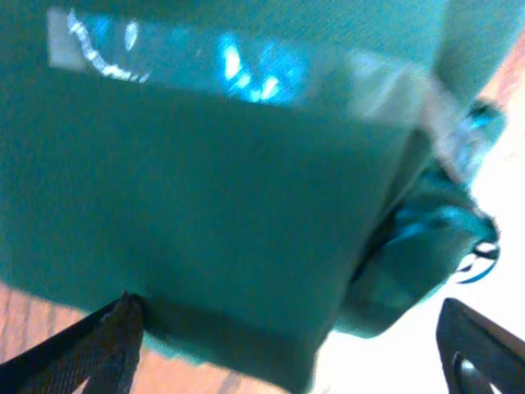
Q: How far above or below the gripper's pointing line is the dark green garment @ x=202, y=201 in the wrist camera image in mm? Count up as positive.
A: 33
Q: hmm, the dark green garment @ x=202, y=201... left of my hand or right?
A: left
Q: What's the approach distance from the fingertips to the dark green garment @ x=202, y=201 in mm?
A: 7
